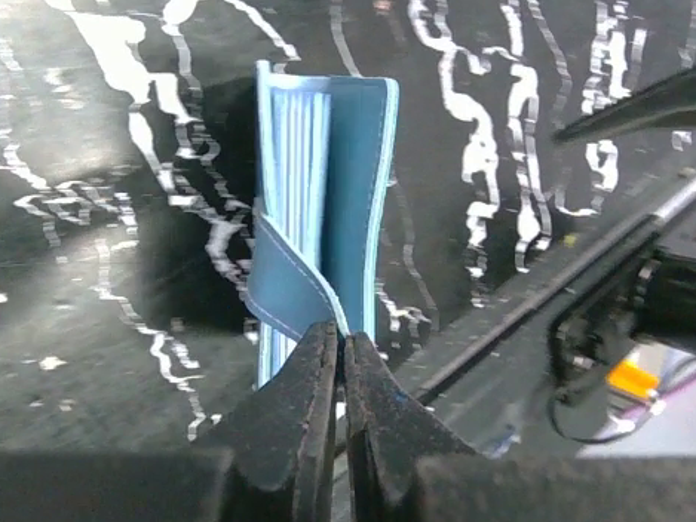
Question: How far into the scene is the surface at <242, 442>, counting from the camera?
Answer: 8.0 centimeters

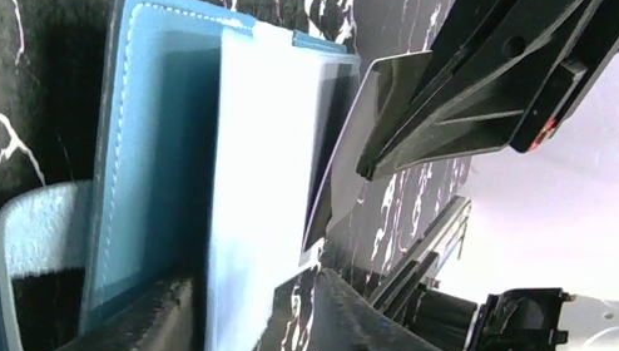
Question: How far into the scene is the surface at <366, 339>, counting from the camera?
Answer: 9.2 centimeters

